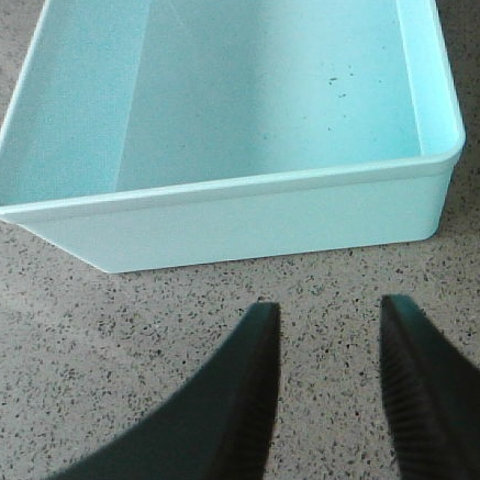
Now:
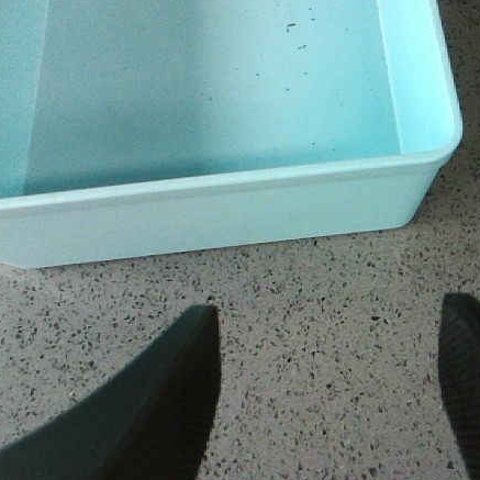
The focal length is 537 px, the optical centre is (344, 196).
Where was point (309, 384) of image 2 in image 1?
[344, 372]
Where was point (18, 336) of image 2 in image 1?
[99, 329]
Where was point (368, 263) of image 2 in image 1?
[397, 270]
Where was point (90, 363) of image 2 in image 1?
[158, 351]
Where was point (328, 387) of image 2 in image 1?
[361, 374]
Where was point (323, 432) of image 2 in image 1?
[356, 413]
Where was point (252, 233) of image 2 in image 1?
[297, 238]
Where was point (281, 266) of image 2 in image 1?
[321, 272]
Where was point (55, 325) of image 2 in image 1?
[130, 320]
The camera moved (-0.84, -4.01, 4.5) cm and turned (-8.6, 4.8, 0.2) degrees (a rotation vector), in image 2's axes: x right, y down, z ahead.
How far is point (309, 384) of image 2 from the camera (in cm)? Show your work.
Same point in image 1: (344, 372)
Lens distortion: small
Corrected for the turn = (344, 372) rotated by (8.6, -4.8, -0.2) degrees = (300, 287)
Parallax in y = 287 - 384 = -97 px
Pixels from centre = 287 - 196 = 91 px
Depth = (focal length * move down - pixels from centre * move ahead) / parallax = (537 * (-4.01) - 91 * 4.5) / (-97) = (-2153.37 - 409.5) / (-97) = -2562.87 / (-97) = 26.4 cm
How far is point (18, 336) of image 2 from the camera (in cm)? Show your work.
Same point in image 1: (99, 329)
Lens distortion: small
Corrected for the turn = (99, 329) rotated by (8.6, -4.8, -0.2) degrees = (50, 251)
Parallax in y = 251 - 336 = -85 px
Pixels from centre = 251 - 196 = 55 px
Depth = (focal length * move down - pixels from centre * move ahead) / parallax = (537 * (-4.01) - 55 * 4.5) / (-85) = (-2153.37 - 247.5) / (-85) = -2400.87 / (-85) = 28.2 cm
